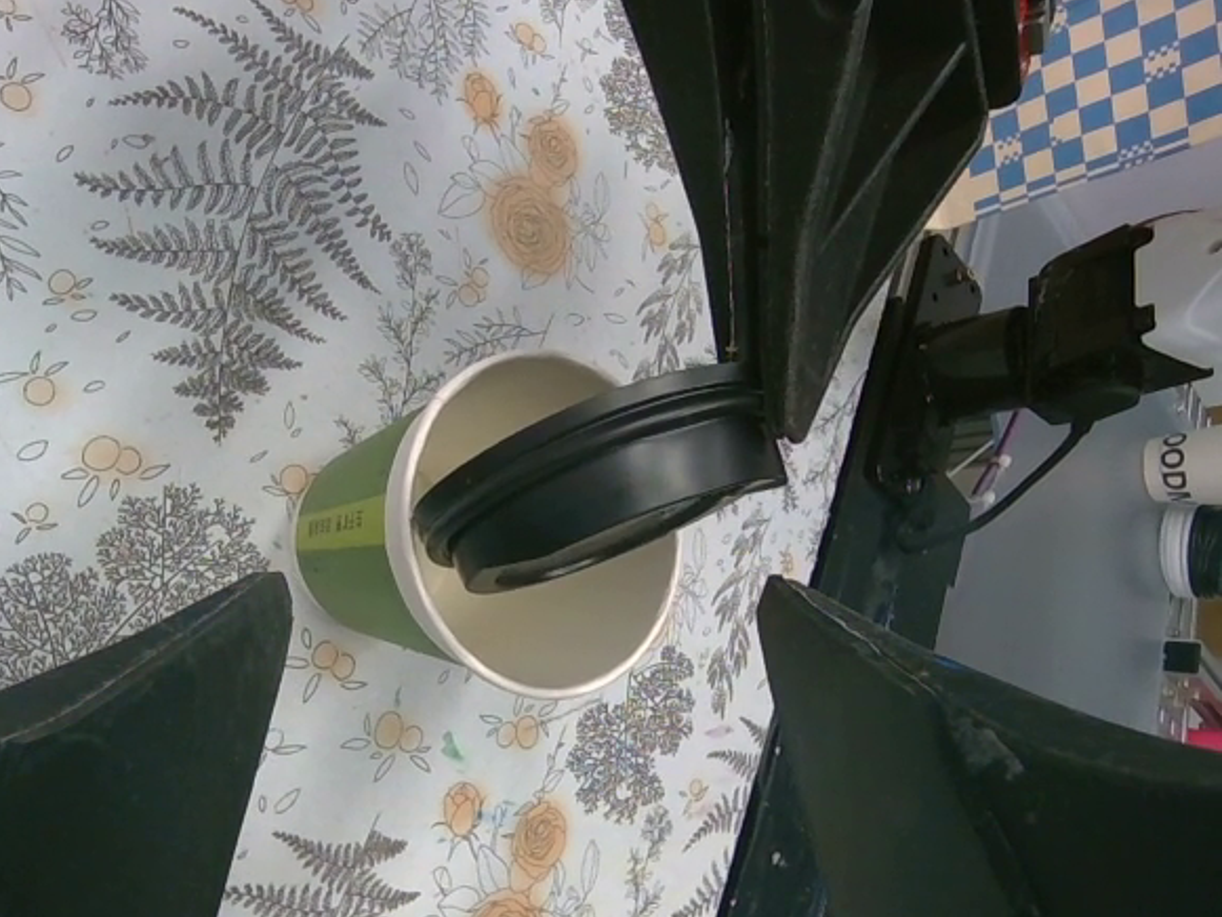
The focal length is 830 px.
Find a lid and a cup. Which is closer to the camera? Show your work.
Lid: at (621, 467), depth ≈ 15.1 cm
Cup: at (1183, 465), depth ≈ 74.6 cm
Compare the depths: 15.1 < 74.6
Closer: lid
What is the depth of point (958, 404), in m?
0.51
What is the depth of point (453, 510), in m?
0.16
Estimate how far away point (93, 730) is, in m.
0.08
